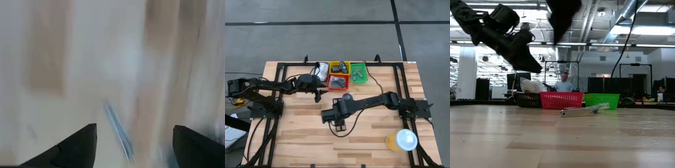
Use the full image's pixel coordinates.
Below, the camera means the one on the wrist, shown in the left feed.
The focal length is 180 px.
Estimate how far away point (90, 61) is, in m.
0.23
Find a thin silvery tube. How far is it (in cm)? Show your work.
Pixel: (119, 131)
Edges: (107, 101), (133, 161)
Size in pixels = √((133 - 107)² + (161 - 101)²) = 65 px
Real size ≈ 9.6 cm
Depth = focal length × real size / size in pixels = 180 × 9.6 / 65 = 26.6 cm
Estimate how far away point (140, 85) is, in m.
0.24
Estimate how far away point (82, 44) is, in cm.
22.5
